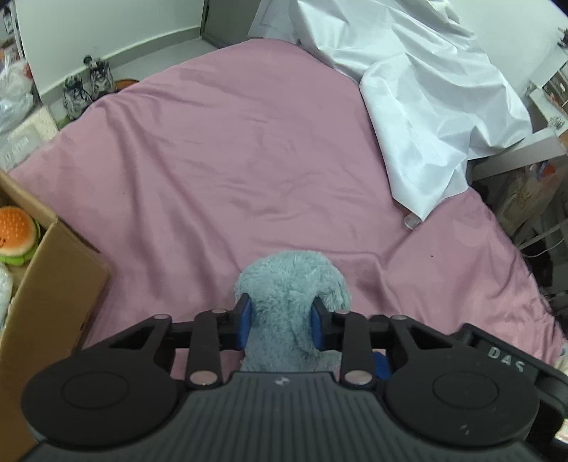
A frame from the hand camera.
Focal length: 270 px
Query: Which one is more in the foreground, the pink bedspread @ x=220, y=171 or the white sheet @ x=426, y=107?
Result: pink bedspread
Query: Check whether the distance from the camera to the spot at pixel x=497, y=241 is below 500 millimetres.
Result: yes
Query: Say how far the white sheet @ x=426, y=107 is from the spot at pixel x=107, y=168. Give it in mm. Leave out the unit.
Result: 507
